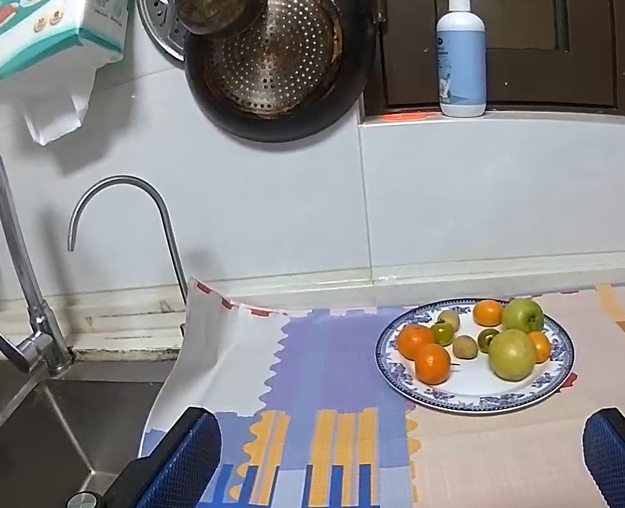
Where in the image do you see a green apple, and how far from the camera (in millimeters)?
(522, 316), 441 millimeters

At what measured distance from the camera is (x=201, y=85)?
1.578 feet

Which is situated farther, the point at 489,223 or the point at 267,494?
the point at 489,223

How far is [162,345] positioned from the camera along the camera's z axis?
0.60 meters

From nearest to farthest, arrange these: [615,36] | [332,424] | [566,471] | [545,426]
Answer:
[566,471]
[545,426]
[332,424]
[615,36]

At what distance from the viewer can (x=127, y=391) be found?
528mm

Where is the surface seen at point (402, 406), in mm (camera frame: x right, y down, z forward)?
(84, 146, 399)

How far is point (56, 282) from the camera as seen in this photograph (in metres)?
0.66

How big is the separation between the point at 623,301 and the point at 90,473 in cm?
69.8

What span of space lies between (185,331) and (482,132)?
420 mm

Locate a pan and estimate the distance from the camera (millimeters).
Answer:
(278,64), 455 millimeters

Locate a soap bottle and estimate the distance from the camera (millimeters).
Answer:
[461, 50], 462 millimeters

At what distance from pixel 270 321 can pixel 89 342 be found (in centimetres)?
31.3

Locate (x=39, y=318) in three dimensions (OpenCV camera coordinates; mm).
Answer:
(-416, 84, 565)

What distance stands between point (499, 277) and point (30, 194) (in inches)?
28.59

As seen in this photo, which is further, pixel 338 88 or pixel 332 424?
pixel 338 88

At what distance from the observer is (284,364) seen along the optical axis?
19.70 inches

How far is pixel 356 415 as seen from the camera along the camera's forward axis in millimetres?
397

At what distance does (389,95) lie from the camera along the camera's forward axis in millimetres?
556

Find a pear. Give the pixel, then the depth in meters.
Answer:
[511,355], 0.382 meters

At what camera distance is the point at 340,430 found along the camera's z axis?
1.252 ft
